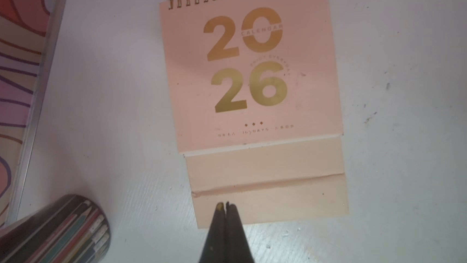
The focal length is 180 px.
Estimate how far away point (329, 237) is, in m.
0.182
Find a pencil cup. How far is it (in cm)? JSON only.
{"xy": [46, 233], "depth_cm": 16.4}
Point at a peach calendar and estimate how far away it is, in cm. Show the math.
Position in the image: (252, 77)
Endpoints: (172, 106), (338, 87)
Span in the image = √((338 − 172)² + (106 − 87)²) = 167 px
Actual span ≈ 14.8 cm
Distance from the camera = focal length × actual span ÷ span in the image = 180 × 14.8 ÷ 167 = 16.0 cm
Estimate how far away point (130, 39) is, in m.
0.191
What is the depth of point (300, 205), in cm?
18.1
